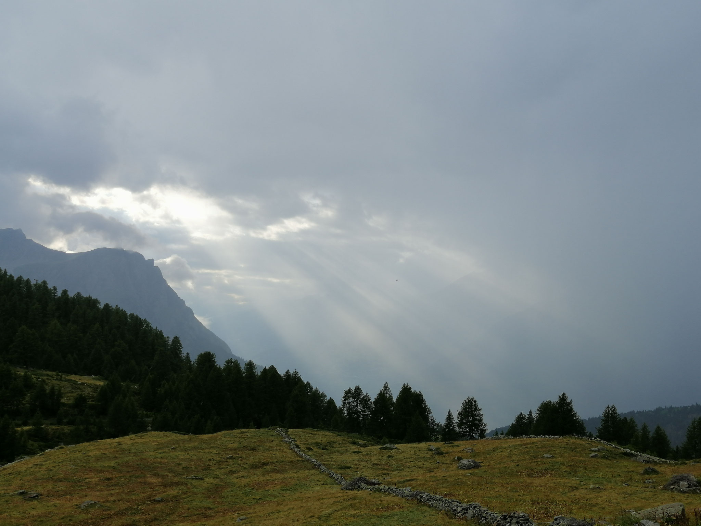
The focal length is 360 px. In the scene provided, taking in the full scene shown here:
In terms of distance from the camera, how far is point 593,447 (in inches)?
2217

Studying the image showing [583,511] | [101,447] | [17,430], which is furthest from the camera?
[17,430]

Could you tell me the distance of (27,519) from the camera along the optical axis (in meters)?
33.0

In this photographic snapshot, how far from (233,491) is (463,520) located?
30.1 metres

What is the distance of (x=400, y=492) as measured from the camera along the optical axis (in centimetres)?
3719

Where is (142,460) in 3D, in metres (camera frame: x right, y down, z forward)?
(-31.52, 29.86, 54.56)

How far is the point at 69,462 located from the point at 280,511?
122ft

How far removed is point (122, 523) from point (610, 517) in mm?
40675

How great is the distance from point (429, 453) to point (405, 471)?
43.8 ft

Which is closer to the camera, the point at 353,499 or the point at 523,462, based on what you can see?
the point at 353,499

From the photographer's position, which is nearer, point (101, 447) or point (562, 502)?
point (562, 502)

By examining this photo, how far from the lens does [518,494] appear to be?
34812 millimetres

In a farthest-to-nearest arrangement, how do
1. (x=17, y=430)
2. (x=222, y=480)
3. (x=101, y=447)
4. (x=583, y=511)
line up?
(x=17, y=430) > (x=101, y=447) > (x=222, y=480) > (x=583, y=511)

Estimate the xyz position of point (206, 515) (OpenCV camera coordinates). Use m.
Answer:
(-14.29, 25.07, 35.75)

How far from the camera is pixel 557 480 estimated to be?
40281mm

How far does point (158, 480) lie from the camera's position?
46688 mm

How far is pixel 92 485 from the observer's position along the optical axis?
143 feet

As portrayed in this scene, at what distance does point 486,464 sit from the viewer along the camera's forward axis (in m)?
51.4

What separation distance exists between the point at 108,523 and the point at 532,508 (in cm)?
3772

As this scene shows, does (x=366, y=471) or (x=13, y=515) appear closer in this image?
(x=13, y=515)

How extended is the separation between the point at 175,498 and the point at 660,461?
65.2m

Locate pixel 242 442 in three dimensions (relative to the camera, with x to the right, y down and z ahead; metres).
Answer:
(-21.03, 35.00, 70.31)

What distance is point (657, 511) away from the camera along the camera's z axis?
21641 mm
